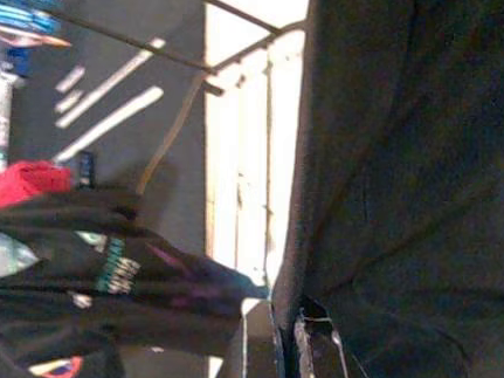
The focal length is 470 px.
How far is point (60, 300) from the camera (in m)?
0.854
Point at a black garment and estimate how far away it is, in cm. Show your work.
Location: (106, 283)
Edges: (101, 191), (111, 352)
Span in pixels = √((111 - 101)² + (352 - 191)²) = 161 px
Actual span ≈ 32.2 cm
Distance = focal length · actual span / span in pixels = 470 · 32.2 / 161 = 94.0 cm
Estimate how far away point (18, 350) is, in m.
0.807
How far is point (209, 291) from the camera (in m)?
1.027
